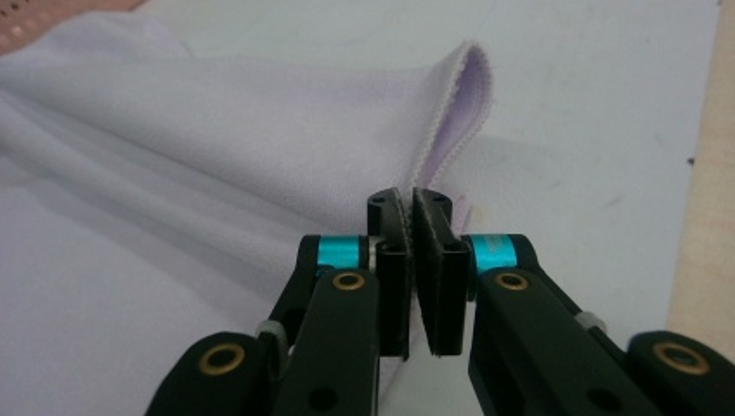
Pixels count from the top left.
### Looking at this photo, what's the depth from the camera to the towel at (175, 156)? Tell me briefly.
Depth: 8.3 inches.

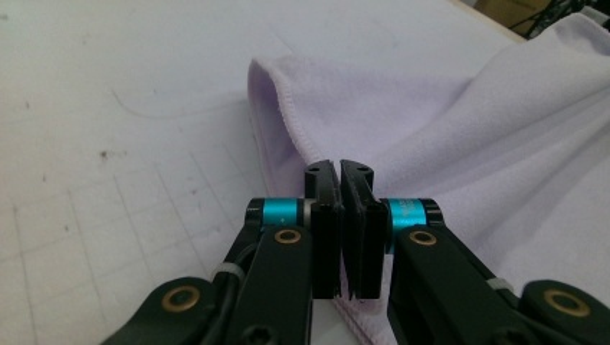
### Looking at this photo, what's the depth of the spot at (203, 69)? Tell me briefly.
Depth: 9.0 inches.

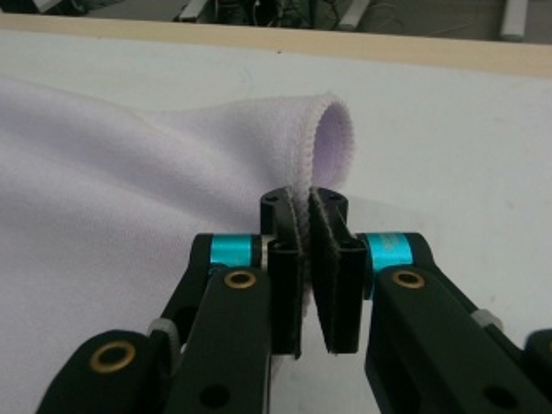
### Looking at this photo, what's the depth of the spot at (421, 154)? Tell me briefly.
Depth: 8.5 inches.

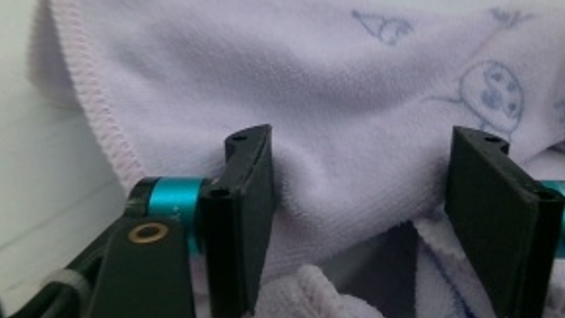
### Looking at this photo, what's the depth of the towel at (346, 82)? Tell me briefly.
Depth: 4.5 inches.

